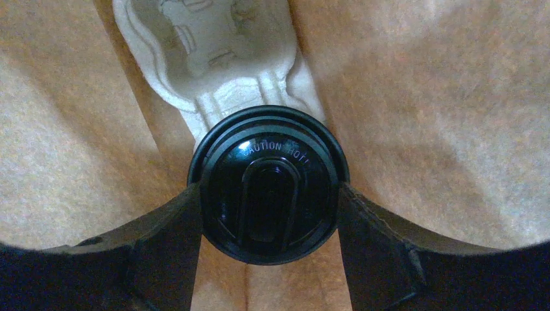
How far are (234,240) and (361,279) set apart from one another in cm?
6.6

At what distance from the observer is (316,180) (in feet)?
0.45

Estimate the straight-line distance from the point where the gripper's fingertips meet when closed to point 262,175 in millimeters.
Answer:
17

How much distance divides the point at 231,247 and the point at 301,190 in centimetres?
4.7

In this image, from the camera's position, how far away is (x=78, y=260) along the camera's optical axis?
1.98 inches

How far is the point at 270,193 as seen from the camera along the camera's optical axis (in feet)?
0.45

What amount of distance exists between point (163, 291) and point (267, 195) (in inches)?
2.48

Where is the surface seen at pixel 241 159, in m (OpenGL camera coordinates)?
(-0.015, -0.001, -0.135)

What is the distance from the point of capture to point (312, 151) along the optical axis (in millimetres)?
134

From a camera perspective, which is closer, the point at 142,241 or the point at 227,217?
the point at 142,241

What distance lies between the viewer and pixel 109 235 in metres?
0.08

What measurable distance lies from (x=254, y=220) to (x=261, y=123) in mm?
49

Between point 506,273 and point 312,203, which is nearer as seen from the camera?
point 506,273

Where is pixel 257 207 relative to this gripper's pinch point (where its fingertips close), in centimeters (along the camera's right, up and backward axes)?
(-0.7, -0.9, 1.0)

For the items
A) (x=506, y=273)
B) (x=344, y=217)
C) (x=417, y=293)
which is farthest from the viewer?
(x=344, y=217)

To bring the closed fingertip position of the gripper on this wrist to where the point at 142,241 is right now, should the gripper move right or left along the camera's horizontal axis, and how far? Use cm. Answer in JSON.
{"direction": "left", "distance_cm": 3.4}

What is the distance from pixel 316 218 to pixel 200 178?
6.2cm

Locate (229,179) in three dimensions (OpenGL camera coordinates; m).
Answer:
(-0.021, -0.011, -0.137)

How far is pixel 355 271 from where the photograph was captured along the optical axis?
0.11 metres

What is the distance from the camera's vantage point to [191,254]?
11.7cm

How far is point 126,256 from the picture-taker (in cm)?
6.6

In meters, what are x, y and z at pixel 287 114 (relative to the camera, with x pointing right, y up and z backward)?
(0.007, 0.021, -0.140)

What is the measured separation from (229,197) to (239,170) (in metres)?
0.01

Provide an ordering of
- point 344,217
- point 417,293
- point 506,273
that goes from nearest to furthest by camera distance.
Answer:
point 506,273 < point 417,293 < point 344,217

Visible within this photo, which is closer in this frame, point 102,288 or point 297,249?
point 102,288

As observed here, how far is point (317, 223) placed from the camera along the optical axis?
142 millimetres
